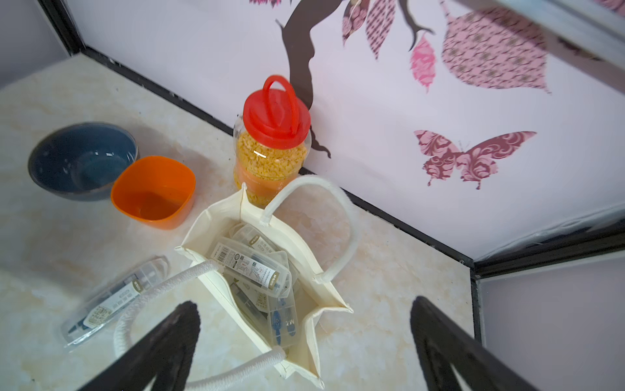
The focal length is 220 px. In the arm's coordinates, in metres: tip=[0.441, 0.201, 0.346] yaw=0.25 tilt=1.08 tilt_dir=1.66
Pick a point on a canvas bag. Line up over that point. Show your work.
Canvas bag: at (231, 207)
Going straight down, the gripper lands at: (248, 339)
Gap right in the image ≈ -0.058 m
Gap up in the image ≈ 0.155 m
Image right, in the arm's axes = (cos(yaw), sin(yaw)) = (cos(0.25), sin(0.25)) = (0.969, 0.247)
Image up, in the arm's axes = (-sin(yaw), cos(yaw)) = (-0.247, 0.969)
Move = gap right × image right + gap up × image up = -0.058 × (0.969, 0.247) + 0.155 × (-0.247, 0.969) = (-0.094, 0.136) m
New position = tip + move = (0.441, 0.201) + (-0.094, 0.136) = (0.347, 0.337) m
Length of the move = √((-0.094)² + 0.136²) = 0.165 m
Lined up already (within 0.02 m)? 0.165 ≥ 0.02, so no
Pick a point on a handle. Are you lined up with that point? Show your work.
Handle: at (309, 180)
Going straight down, the gripper lands at: (248, 339)
Gap right in the image ≈ 0.027 m
Gap up in the image ≈ 0.129 m
Image right, in the arm's axes = (cos(yaw), sin(yaw)) = (cos(0.25), sin(0.25)) = (0.969, 0.247)
Image up, in the arm's axes = (-sin(yaw), cos(yaw)) = (-0.247, 0.969)
Move = gap right × image right + gap up × image up = 0.027 × (0.969, 0.247) + 0.129 × (-0.247, 0.969) = (-0.006, 0.132) m
New position = tip + move = (0.441, 0.201) + (-0.006, 0.132) = (0.435, 0.333) m
Length of the move = √((-0.006)² + 0.132²) = 0.132 m
Lined up (within 0.02 m)? 0.132 ≥ 0.02, so no
